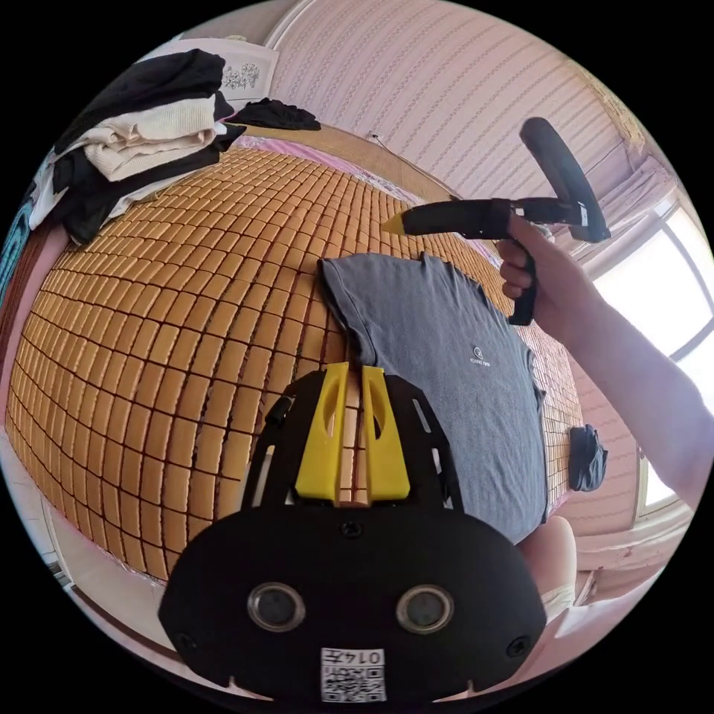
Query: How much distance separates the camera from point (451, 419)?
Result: 12.9 in.
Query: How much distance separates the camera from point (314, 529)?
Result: 1.8 in.
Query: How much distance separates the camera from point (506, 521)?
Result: 11.7 in.
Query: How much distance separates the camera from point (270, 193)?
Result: 14.2 in.
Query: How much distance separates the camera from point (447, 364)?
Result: 14.8 in.
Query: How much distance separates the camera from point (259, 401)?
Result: 8.5 in.
